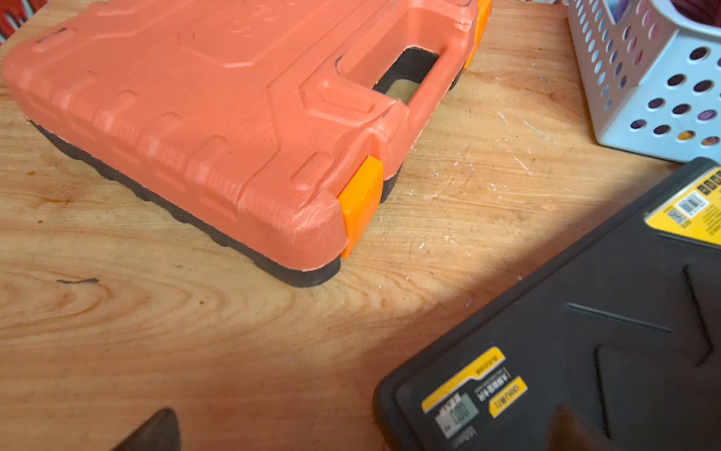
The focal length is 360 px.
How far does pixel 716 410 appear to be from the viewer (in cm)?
13.4

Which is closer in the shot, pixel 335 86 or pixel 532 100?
pixel 335 86

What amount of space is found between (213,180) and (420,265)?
0.11 m

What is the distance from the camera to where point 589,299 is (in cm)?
16.0

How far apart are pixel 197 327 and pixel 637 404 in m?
0.18

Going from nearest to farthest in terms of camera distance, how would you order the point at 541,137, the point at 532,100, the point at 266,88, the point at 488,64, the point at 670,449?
the point at 670,449
the point at 266,88
the point at 541,137
the point at 532,100
the point at 488,64

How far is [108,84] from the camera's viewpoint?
16.2 cm

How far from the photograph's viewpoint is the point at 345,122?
16.0 centimetres

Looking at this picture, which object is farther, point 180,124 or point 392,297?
point 392,297

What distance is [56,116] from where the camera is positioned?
0.17 m

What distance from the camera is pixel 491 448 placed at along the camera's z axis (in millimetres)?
124

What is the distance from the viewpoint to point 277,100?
0.16m

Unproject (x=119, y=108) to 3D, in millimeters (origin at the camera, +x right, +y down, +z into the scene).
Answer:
(-102, -47, 153)

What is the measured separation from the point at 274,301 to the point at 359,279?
4.1 centimetres

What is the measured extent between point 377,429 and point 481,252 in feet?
0.32

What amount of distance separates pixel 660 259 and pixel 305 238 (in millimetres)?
170

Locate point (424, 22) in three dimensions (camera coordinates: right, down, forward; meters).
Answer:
(0.042, -0.124, 0.233)

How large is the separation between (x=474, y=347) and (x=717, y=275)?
0.13 m

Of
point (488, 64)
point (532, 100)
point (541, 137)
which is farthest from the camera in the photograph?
point (488, 64)

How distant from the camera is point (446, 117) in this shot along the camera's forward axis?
0.26m

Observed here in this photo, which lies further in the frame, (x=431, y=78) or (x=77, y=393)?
(x=431, y=78)

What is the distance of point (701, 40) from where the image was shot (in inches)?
7.26

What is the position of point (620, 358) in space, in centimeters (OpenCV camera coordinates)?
(10.4, 5.0, 14.5)
